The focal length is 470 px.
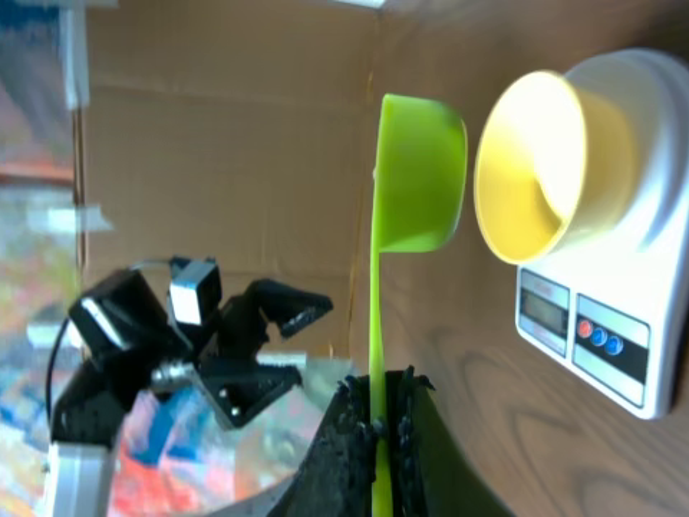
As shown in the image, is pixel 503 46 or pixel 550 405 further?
pixel 503 46

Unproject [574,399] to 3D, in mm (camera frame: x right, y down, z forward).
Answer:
(179, 110, 351)

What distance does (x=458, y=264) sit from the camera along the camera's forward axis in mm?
566

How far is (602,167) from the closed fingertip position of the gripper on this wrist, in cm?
21.1

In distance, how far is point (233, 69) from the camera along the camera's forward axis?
3.206 feet

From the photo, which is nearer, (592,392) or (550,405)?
(592,392)

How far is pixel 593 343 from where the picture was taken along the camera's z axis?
31.0 cm

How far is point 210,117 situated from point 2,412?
80.1cm

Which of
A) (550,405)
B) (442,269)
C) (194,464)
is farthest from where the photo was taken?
(194,464)

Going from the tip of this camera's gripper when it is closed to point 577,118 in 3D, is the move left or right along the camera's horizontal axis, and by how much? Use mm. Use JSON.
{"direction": "right", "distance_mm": 118}

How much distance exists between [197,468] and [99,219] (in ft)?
2.097

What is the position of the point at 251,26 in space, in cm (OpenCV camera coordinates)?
(-19.0, -47.9, 96.4)

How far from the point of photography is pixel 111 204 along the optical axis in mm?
1006

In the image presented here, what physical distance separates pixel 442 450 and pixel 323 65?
1.047 metres

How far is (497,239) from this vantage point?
0.324 meters

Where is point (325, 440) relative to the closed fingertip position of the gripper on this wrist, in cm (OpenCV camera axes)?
(-0.8, -0.6, -2.1)

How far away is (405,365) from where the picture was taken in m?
0.739

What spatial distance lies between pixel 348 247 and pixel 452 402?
1.964 ft

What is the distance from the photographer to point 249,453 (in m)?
1.178

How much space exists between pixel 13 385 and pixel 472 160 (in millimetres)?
1095

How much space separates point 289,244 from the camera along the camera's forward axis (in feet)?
3.563

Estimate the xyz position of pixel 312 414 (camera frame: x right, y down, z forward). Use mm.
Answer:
(-80, 395, 1190)

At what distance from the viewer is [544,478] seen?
38.4 cm

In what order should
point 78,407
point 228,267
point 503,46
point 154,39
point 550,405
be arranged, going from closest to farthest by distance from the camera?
point 550,405
point 78,407
point 503,46
point 154,39
point 228,267

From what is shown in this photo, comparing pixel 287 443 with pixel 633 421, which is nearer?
pixel 633 421

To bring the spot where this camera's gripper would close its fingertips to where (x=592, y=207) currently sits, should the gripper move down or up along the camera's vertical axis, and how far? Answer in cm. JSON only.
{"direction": "up", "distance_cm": 6.2}

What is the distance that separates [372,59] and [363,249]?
0.422m
